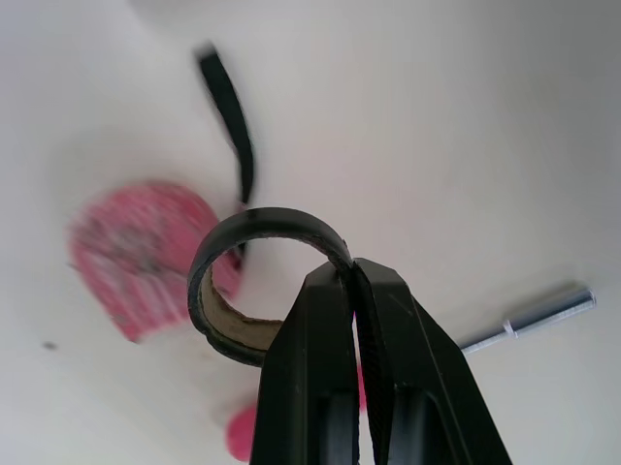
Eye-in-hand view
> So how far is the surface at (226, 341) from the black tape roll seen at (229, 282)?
~53 millimetres
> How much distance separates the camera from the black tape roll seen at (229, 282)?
~144 millimetres
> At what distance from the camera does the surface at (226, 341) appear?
~92 millimetres
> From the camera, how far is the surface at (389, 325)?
~68 millimetres
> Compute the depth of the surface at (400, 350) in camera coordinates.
~64 millimetres
